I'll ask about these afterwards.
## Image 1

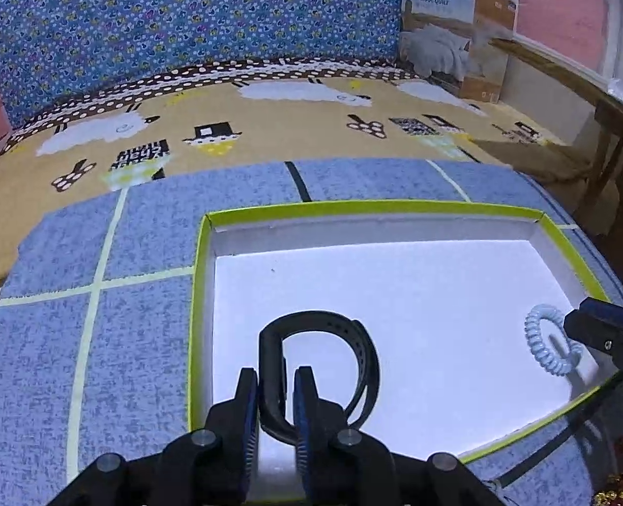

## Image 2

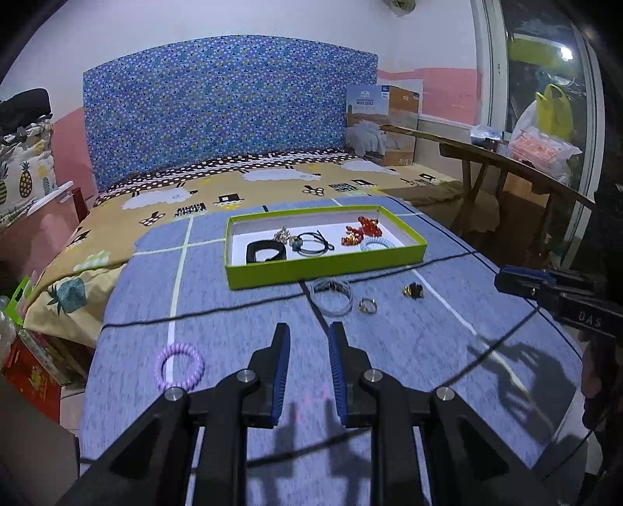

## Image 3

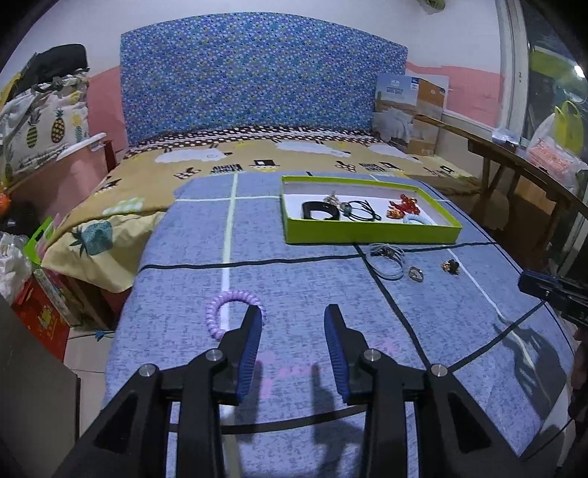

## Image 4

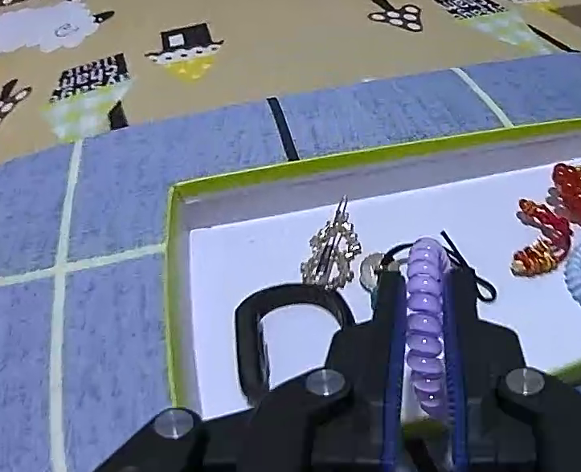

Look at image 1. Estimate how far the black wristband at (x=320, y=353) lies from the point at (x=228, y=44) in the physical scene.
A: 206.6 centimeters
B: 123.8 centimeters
B
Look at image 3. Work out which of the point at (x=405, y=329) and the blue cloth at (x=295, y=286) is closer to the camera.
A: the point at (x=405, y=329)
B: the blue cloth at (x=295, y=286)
A
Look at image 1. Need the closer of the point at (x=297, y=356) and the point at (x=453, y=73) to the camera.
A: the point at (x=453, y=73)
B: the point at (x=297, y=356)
B
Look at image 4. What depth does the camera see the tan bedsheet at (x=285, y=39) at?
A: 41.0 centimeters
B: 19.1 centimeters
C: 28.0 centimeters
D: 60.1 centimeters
D
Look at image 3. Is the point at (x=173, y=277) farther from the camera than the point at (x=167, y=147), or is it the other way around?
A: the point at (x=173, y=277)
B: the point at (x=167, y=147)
B
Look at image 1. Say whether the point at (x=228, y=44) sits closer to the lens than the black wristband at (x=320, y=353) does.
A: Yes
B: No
B
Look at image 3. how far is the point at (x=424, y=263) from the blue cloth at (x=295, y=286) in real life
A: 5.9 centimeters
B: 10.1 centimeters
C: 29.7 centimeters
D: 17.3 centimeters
D
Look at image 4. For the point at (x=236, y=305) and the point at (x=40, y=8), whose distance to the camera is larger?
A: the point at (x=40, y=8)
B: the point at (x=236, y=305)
A
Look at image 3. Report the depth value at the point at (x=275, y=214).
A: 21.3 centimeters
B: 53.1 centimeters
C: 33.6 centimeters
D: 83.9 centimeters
C
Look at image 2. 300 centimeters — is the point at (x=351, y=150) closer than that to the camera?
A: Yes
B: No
A
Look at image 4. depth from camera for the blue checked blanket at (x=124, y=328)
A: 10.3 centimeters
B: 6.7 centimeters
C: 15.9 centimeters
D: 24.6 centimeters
D
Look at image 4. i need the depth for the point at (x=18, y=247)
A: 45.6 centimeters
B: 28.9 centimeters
B
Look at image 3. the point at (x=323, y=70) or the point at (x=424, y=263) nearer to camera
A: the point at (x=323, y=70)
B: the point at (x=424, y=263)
B
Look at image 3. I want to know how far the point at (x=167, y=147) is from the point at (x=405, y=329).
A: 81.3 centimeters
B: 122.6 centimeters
B
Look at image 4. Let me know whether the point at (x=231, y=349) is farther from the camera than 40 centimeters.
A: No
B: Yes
A
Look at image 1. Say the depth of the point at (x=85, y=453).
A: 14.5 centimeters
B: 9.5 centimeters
B
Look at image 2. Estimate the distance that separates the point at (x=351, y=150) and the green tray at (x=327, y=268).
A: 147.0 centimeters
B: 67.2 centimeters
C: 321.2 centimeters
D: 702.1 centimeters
A
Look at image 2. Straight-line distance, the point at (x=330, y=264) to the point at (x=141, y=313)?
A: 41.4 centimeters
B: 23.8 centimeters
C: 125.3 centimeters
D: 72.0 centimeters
B
